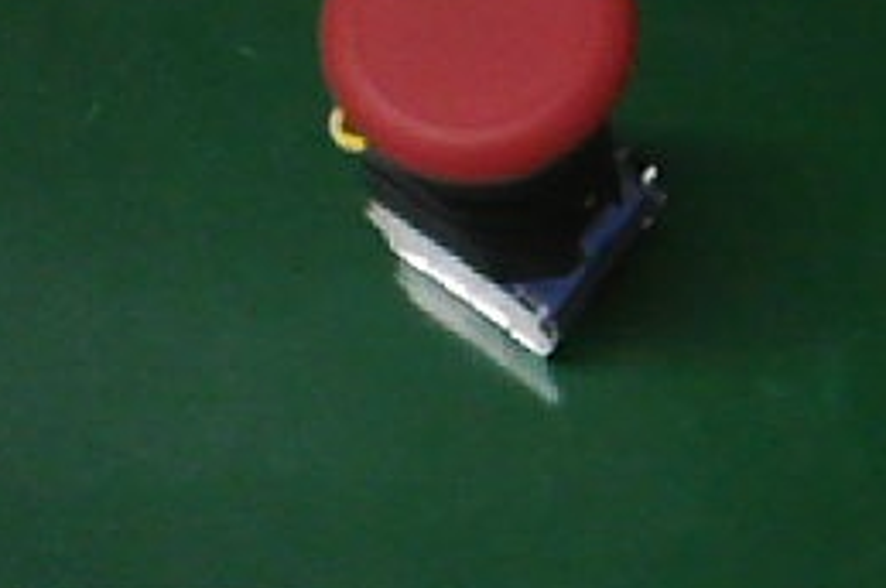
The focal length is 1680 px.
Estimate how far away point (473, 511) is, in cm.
26.4
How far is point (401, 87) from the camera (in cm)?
20.1
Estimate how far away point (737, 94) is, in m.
0.277
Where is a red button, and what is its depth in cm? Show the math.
Pixel: (480, 5)
Edge pixels: (323, 32), (634, 32)
Apparent size = 634 - 323 = 311 px
True size ≈ 3.8 cm
Distance = focal length × true size / apparent size = 1680 × 3.8 / 311 = 20.5 cm
